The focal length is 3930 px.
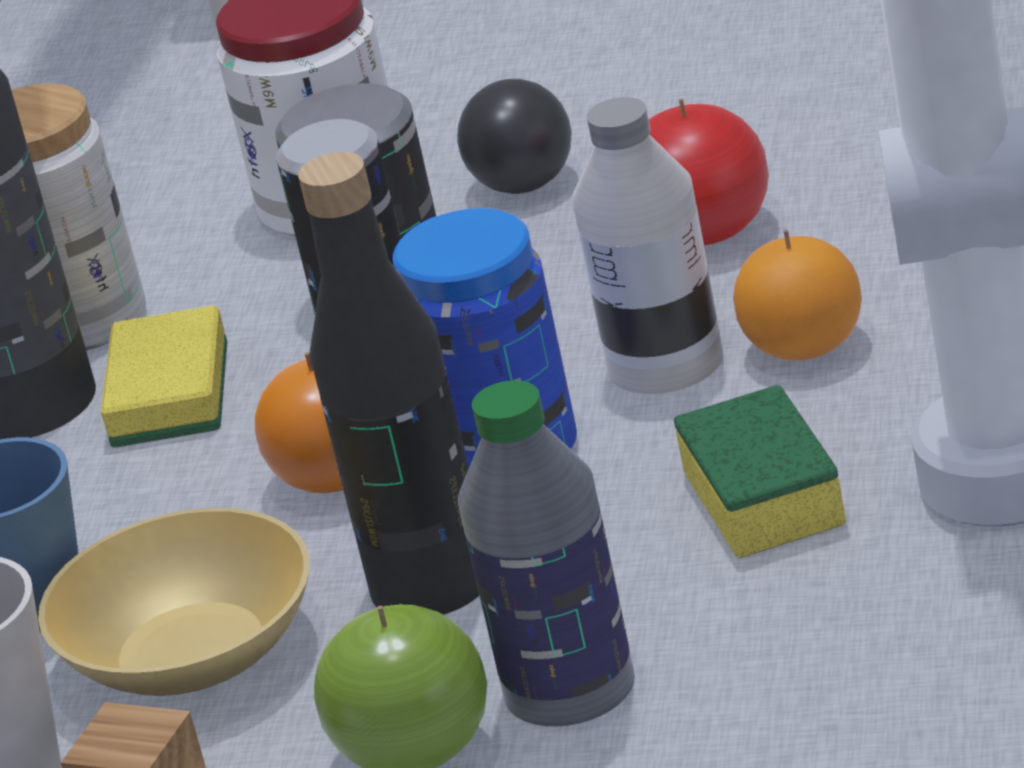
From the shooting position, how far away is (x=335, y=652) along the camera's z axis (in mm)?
1742

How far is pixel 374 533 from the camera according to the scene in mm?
1846

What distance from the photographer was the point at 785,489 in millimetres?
1845

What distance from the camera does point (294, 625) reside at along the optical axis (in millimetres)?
1881

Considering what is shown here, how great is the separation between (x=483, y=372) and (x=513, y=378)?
16mm

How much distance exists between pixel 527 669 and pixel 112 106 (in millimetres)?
735

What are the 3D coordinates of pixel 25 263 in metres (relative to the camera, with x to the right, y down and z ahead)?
(-0.252, -0.062, 2.029)

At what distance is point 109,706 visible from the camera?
177.6cm

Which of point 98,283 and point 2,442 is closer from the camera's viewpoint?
point 2,442

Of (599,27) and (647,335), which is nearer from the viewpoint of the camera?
(647,335)

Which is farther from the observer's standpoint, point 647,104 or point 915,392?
point 647,104

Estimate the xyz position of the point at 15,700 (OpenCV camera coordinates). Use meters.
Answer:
(-0.224, 0.142, 1.767)

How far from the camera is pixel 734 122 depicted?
6.838 feet

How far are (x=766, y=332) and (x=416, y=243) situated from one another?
0.614ft

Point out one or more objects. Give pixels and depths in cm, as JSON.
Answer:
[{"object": "sponge", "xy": [760, 471], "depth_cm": 185.8}]

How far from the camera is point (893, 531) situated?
1.85 metres

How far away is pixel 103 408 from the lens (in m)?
2.04

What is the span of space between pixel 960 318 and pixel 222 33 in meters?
0.53
